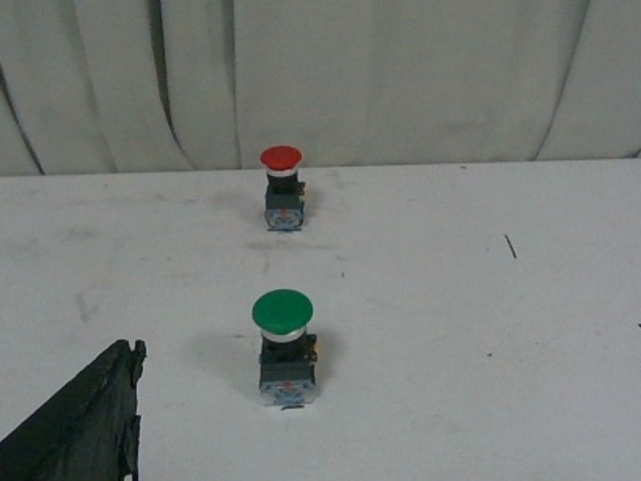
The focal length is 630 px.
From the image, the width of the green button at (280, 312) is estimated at 4cm.
